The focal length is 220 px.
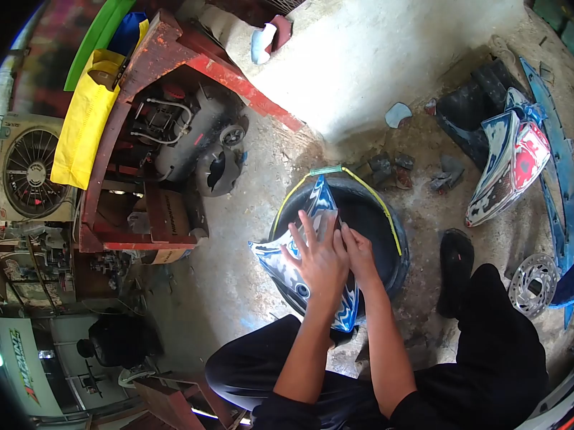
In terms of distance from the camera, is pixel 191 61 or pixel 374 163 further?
pixel 374 163

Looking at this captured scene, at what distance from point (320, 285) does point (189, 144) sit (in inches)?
32.70

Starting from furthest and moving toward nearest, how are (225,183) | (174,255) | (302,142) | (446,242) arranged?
(174,255)
(225,183)
(302,142)
(446,242)

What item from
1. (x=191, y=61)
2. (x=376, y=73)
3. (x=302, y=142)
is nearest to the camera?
(x=191, y=61)

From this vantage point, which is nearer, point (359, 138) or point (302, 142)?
point (359, 138)

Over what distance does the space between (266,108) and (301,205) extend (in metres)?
0.322

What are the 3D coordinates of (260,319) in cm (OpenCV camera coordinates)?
(-12.0, 45.8, 89.3)

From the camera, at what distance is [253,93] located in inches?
21.27

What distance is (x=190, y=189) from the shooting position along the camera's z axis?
47.05 inches

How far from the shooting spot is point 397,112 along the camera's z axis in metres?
0.583

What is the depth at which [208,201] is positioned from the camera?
3.588ft

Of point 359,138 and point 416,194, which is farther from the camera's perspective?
point 359,138

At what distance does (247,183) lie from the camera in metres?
0.958

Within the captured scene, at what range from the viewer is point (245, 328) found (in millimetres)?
952

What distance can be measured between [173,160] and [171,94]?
338 mm

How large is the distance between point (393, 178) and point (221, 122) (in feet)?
2.355

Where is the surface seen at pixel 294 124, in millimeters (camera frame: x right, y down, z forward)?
(22, -312, 715)

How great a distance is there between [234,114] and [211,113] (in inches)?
5.23

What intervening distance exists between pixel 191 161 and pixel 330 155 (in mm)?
639

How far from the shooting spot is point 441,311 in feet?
1.653

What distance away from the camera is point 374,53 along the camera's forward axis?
1.220 feet

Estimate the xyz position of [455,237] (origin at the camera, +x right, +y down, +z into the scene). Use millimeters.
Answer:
(469, 60, 483)

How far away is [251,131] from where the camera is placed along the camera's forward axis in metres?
0.960
